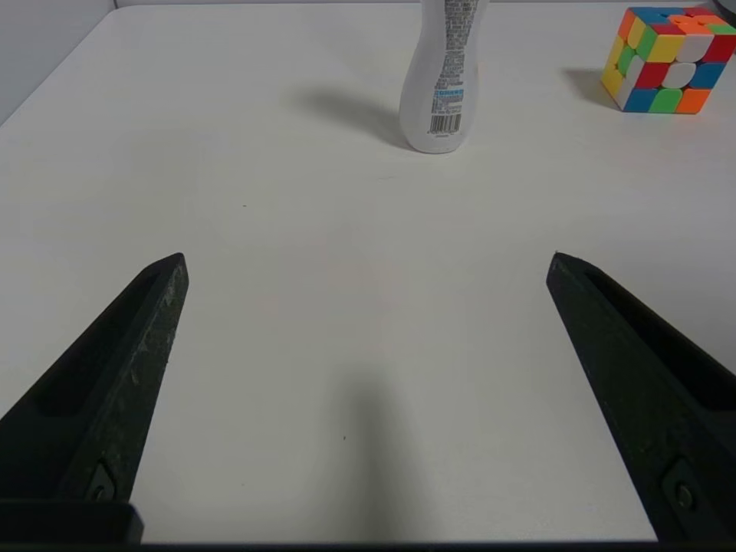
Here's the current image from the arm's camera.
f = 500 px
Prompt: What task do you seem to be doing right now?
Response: I seem to be getting ready to pick something up from the table with my open gripper.

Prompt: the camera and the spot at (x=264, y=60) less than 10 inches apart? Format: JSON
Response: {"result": false}

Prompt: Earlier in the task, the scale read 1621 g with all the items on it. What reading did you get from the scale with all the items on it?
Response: 1621 g

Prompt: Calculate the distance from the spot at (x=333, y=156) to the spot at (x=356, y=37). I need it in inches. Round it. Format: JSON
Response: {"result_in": 9}

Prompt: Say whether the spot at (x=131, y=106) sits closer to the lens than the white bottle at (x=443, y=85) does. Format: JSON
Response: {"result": false}

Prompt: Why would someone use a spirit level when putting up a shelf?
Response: A spirit level shows whether the shelf is horizontal.

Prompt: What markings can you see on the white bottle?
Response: It has small printed text with a barcode near the bottom.

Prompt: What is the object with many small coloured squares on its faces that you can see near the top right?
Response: A Rubik's cube

